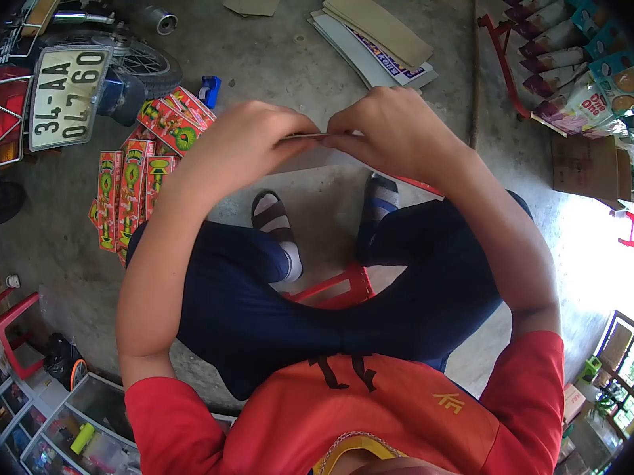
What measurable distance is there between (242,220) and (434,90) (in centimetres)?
74.3

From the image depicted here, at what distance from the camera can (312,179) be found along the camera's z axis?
2.226 feet

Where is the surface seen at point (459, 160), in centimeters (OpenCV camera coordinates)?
(12.1, -6.5, 17.4)

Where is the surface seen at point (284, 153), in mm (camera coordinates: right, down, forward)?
(-32, -82, 227)

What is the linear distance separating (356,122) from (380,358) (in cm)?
28.0

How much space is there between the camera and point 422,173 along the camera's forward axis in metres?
0.195

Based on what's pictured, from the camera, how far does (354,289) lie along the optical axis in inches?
23.97

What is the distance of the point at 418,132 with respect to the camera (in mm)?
179

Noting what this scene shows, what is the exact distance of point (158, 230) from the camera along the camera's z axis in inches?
7.33

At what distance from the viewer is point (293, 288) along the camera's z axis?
0.745m

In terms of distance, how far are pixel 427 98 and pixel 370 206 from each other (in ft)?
1.370

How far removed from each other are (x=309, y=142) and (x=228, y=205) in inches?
20.12

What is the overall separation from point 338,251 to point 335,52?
2.037 ft

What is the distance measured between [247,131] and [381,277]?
0.638 m

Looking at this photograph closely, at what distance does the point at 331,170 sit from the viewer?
0.669 m

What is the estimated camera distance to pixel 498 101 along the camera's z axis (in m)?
0.606

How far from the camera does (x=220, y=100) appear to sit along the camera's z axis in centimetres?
60.9

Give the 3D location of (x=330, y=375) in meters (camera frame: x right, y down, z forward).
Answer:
(0.018, 0.184, 0.287)
